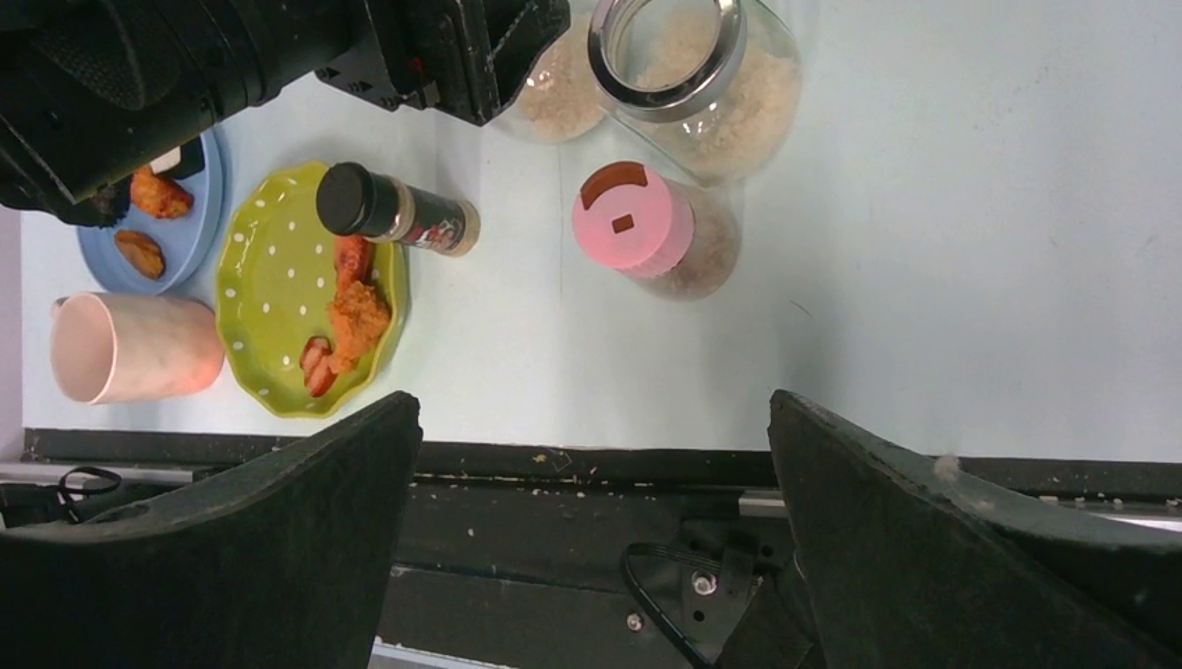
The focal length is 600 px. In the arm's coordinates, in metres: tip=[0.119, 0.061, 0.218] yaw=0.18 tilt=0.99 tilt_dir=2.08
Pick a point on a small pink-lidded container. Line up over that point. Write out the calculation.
Small pink-lidded container: at (654, 230)
Going straight down, the gripper lands at: (755, 376)
Offset right in the picture ≈ -0.022 m
Offset up in the picture ≈ 0.065 m
Picture right, in the arm's axes = (cos(yaw), sin(yaw)) = (cos(0.18), sin(0.18)) = (0.984, 0.179)
Picture up, in the arm's axes = (-sin(yaw), cos(yaw)) = (-0.179, 0.984)
Move = offset right × picture right + offset up × picture up = -0.022 × (0.984, 0.179) + 0.065 × (-0.179, 0.984) = (-0.033, 0.060) m
Goal = tip + move = (0.119, 0.061) + (-0.033, 0.060) = (0.086, 0.121) m
Distance to move = √((-0.033)² + 0.060²) = 0.068 m
Lined up already (within 0.02 m)? 0.068 ≥ 0.02, so no
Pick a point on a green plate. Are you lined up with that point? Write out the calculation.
Green plate: at (276, 278)
Going straight down, the gripper lands at: (755, 376)
Offset right in the picture ≈ -0.377 m
Offset up in the picture ≈ 0.073 m
Picture right, in the arm's axes = (cos(yaw), sin(yaw)) = (cos(0.18), sin(0.18)) = (0.984, 0.179)
Picture up, in the arm's axes = (-sin(yaw), cos(yaw)) = (-0.179, 0.984)
Move = offset right × picture right + offset up × picture up = -0.377 × (0.984, 0.179) + 0.073 × (-0.179, 0.984) = (-0.384, 0.004) m
Goal = tip + move = (0.119, 0.061) + (-0.384, 0.004) = (-0.265, 0.065) m
Distance to move = √((-0.384)² + 0.004²) = 0.384 m
Lined up (within 0.02 m)? 0.384 ≥ 0.02, so no
